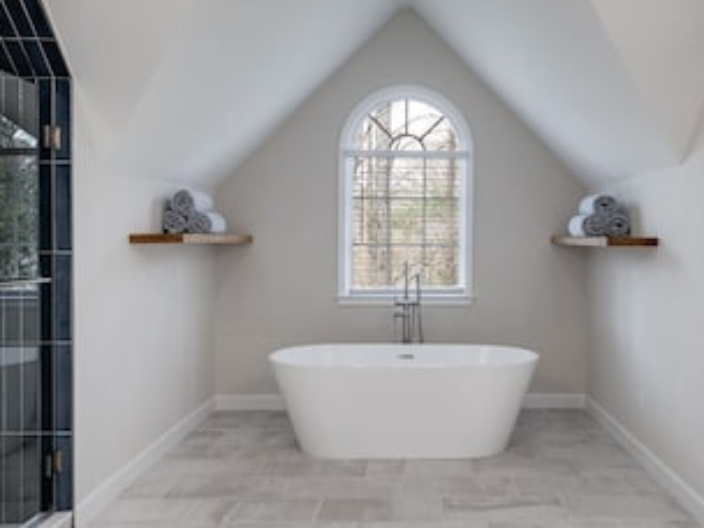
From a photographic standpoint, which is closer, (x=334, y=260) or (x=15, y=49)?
(x=15, y=49)

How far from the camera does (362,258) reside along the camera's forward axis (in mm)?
5699

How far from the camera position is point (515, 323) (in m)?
5.50

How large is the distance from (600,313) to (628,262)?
0.79m

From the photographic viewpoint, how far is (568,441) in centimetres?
458

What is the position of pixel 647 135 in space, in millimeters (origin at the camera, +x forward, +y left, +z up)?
(3505, -1474, 641)

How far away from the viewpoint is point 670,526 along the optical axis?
3.15 m

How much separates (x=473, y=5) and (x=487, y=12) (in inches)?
6.0

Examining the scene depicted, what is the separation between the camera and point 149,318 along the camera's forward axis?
4.21 meters

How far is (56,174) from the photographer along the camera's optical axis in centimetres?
324

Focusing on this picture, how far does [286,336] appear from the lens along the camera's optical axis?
563 cm

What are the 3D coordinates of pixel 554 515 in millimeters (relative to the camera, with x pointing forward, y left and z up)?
(3322, -944, -1163)

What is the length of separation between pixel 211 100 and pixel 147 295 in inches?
44.5

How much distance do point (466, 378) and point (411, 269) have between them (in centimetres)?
163

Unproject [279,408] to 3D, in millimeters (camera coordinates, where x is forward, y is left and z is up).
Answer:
(5563, 526, -1080)

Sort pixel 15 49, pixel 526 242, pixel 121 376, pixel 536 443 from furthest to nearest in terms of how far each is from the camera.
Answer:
pixel 526 242 → pixel 536 443 → pixel 121 376 → pixel 15 49

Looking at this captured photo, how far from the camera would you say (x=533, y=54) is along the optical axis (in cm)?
394

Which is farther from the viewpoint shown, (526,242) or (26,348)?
(526,242)

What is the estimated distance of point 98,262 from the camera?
353 cm

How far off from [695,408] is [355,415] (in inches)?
73.5

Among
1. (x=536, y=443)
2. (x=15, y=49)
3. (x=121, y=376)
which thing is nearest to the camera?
(x=15, y=49)

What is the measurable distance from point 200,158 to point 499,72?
2.03 m

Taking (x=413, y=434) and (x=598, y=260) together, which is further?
(x=598, y=260)
